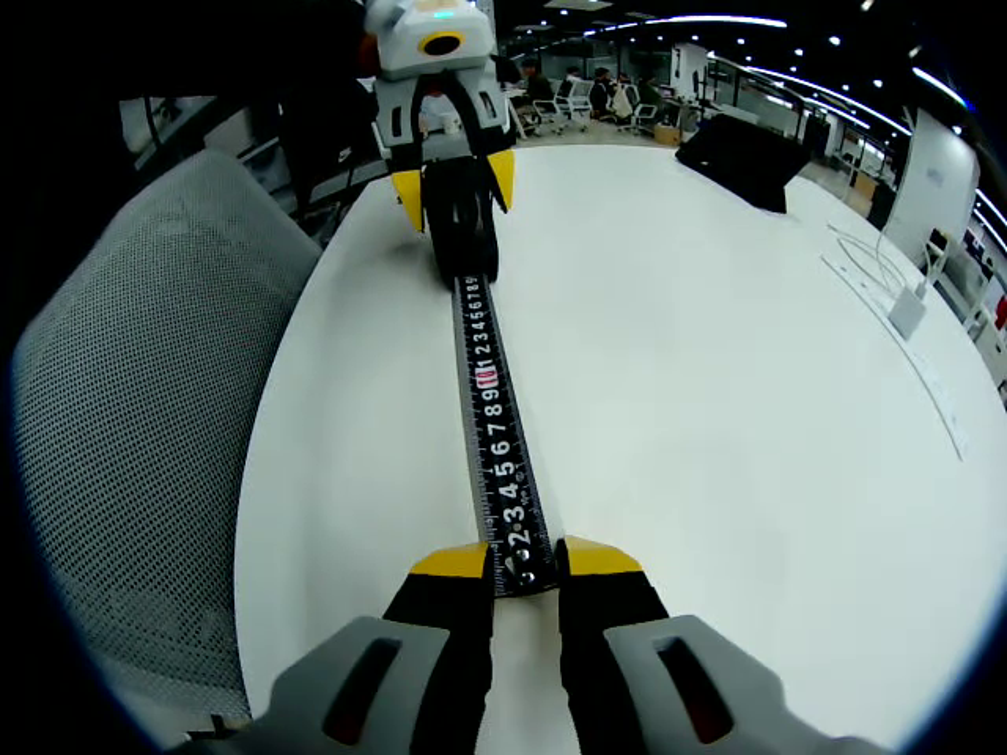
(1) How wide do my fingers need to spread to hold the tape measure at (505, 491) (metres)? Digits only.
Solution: 0.025
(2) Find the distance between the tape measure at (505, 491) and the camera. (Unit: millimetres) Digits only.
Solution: 132
